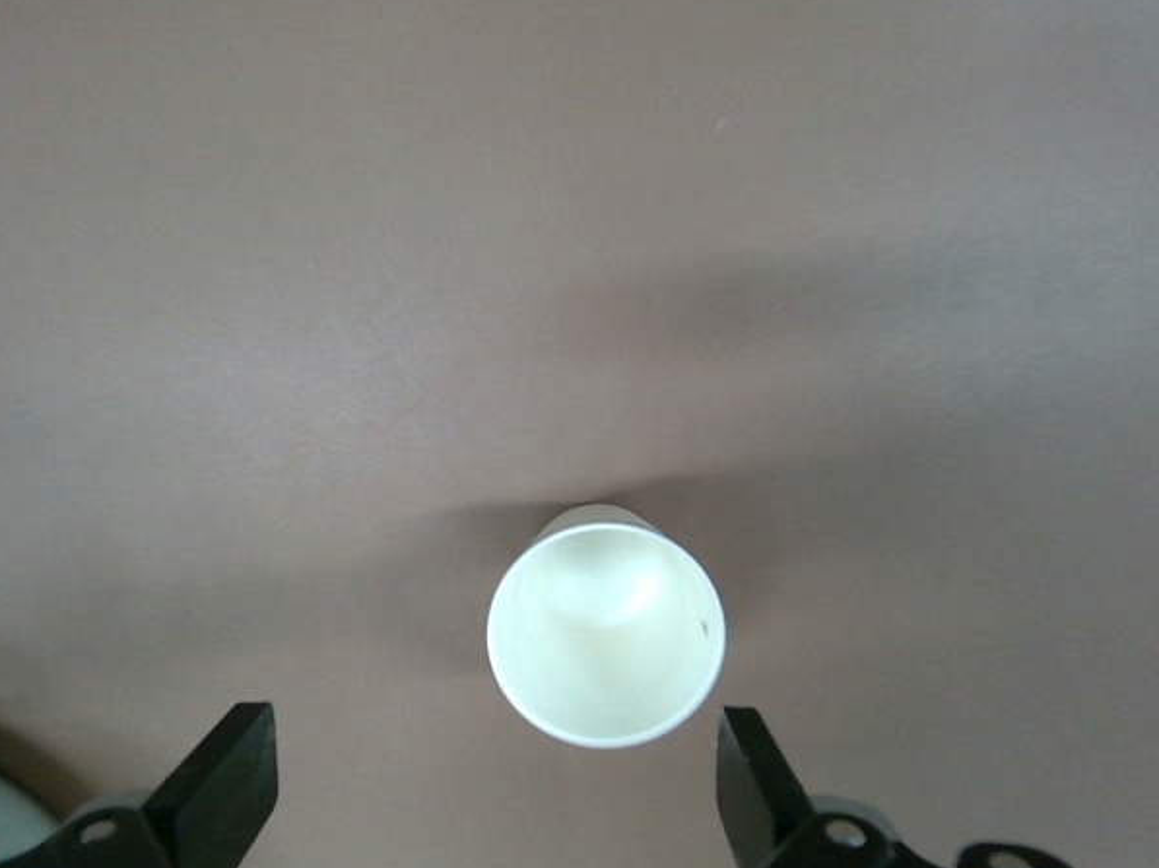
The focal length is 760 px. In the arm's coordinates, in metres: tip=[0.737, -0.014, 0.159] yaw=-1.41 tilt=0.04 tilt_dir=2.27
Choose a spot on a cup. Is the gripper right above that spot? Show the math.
Cup: pixel (604, 624)
Going straight down, the gripper lands at: (528, 590)
Error right in the picture ≈ 0.030 m
Error up in the picture ≈ -0.023 m
Picture right, in the arm's axes = (cos(yaw), sin(yaw)) = (cos(-1.41), sin(-1.41)) = (0.160, -0.987)
Picture up, in the arm's axes = (-sin(yaw), cos(yaw)) = (0.987, 0.160)
Move = error right × picture right + error up × picture up = 0.030 × (0.160, -0.987) + (-0.023) × (0.987, 0.160) = (-0.018, -0.033) m
New position = tip + move = (0.737, -0.014) + (-0.018, -0.033) = (0.719, -0.047) m
Length of the move = √((-0.018)² + (-0.033)²) = 0.038 m
Lined up (within 0.02 m)? 0.038 ≥ 0.02, so no
